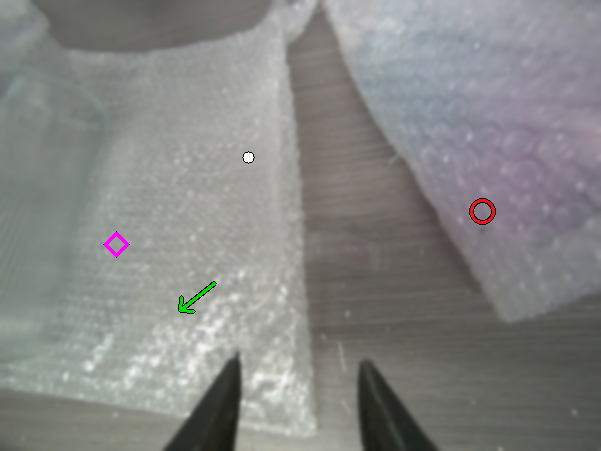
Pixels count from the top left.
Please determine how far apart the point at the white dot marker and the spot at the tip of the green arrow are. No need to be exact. 122 millimeters
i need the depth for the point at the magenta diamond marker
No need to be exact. 218 millimeters
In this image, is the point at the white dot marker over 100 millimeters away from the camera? yes
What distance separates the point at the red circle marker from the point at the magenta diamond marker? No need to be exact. 261 millimeters
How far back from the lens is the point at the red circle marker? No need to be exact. 105 millimeters
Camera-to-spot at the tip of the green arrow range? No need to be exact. 190 millimeters
